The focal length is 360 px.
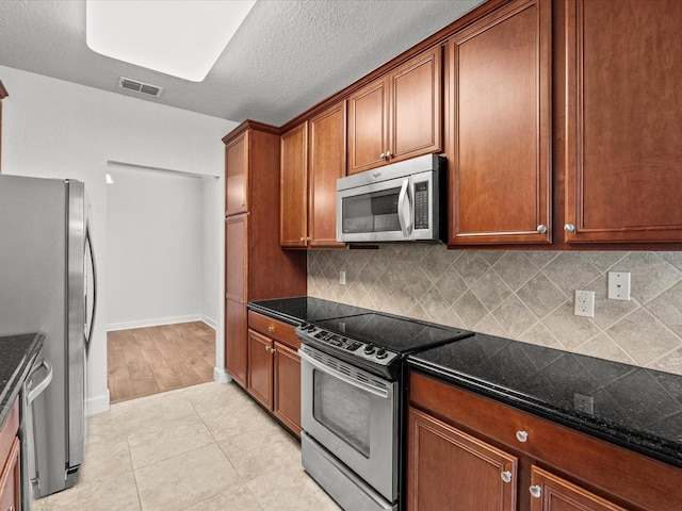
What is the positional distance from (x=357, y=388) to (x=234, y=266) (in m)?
1.97

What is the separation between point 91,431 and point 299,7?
10.6ft

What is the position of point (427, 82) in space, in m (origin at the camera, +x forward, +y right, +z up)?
(1.89, 0.46, 0.91)

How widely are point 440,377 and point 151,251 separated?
585 cm

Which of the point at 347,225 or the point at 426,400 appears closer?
the point at 426,400

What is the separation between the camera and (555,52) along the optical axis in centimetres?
140

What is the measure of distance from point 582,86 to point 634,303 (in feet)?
2.94

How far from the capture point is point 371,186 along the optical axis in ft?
7.02

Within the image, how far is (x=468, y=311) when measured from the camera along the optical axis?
2082mm

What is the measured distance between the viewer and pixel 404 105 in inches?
79.3

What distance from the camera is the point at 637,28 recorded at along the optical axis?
1179 millimetres

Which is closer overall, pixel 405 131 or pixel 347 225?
pixel 405 131

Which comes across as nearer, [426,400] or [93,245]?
[426,400]

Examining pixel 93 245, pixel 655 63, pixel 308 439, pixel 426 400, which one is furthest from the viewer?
pixel 93 245

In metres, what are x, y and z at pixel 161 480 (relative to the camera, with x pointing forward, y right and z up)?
(2.15, -1.08, -1.36)

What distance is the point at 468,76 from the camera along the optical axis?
170cm

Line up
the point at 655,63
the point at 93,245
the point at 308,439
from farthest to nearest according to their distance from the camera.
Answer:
the point at 93,245 > the point at 308,439 > the point at 655,63

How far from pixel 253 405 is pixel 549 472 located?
255 centimetres

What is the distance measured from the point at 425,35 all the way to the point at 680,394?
2182mm

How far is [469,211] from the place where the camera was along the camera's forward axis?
5.57ft

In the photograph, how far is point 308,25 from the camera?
2086mm

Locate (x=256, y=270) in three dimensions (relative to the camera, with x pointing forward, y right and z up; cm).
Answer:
(317, -75, -14)

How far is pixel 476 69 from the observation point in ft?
5.46
